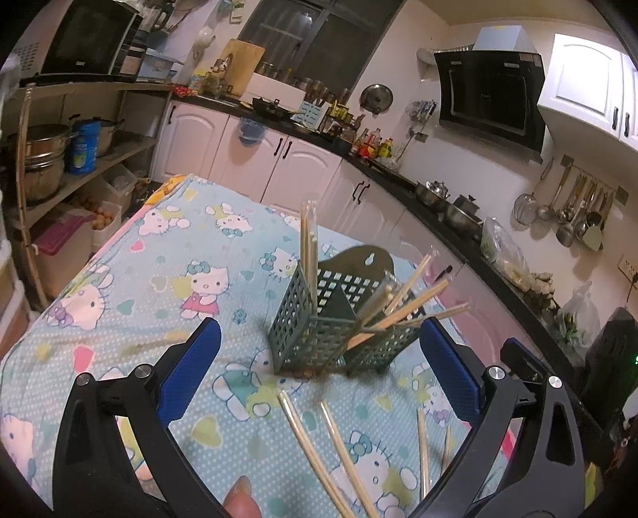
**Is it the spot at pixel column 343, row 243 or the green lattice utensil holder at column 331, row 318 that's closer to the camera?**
green lattice utensil holder at column 331, row 318

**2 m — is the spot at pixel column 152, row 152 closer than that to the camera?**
Yes.

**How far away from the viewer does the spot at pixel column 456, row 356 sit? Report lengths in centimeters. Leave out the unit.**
7.8

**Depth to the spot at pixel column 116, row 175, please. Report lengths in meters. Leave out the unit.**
0.899

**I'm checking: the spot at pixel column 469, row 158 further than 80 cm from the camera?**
Yes.

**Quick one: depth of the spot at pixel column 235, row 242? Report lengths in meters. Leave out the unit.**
0.452

